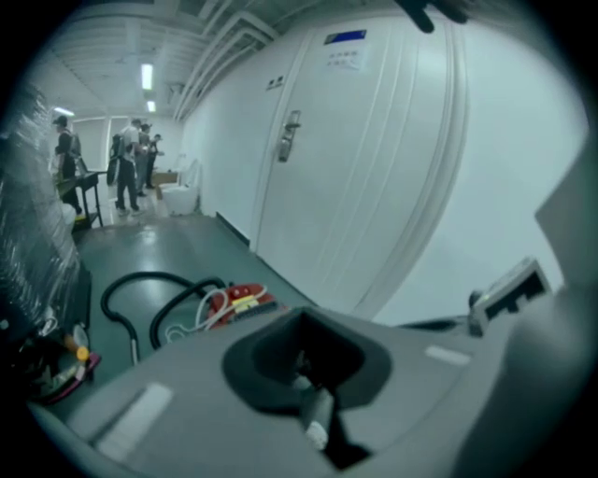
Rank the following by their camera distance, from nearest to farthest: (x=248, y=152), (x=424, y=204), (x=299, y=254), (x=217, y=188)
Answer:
(x=424, y=204), (x=299, y=254), (x=248, y=152), (x=217, y=188)

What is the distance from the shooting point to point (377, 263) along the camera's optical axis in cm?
60.5

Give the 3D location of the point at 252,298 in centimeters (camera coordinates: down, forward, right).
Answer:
(15.8, 34.8, -12.4)

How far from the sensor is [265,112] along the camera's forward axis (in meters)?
0.86

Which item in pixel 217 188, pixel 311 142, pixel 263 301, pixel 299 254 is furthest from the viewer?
pixel 217 188

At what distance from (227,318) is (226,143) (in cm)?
173.7

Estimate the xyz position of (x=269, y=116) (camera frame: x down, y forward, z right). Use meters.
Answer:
(-0.924, 0.844, -0.223)

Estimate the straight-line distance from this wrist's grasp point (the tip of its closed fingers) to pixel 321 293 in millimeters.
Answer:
794

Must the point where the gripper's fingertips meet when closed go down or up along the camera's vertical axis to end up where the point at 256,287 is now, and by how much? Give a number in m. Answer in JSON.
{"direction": "down", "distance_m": 0.087}

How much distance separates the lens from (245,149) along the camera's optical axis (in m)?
1.09

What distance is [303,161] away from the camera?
742 millimetres

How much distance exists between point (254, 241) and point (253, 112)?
1.14 metres

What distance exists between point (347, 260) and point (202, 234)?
4.464 ft

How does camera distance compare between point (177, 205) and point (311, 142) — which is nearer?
point (311, 142)

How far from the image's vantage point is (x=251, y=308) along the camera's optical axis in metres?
0.28

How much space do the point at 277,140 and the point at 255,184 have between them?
0.39 meters

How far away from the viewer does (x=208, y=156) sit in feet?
5.46

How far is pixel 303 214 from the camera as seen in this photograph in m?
0.81

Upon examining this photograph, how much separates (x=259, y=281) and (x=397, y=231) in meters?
0.88

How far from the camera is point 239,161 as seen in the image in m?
1.16

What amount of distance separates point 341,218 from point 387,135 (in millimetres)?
437

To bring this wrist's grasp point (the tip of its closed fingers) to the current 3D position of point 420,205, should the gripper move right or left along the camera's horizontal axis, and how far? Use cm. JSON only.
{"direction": "right", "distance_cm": 47.2}

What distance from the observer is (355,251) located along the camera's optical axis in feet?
2.18

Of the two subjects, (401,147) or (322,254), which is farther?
(322,254)

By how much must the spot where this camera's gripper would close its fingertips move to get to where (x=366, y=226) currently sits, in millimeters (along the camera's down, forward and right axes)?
(-112, 497, 301)

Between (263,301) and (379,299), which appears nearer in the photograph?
(263,301)

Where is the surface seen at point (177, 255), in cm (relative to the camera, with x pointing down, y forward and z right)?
(13.2, 92.8, -99.3)
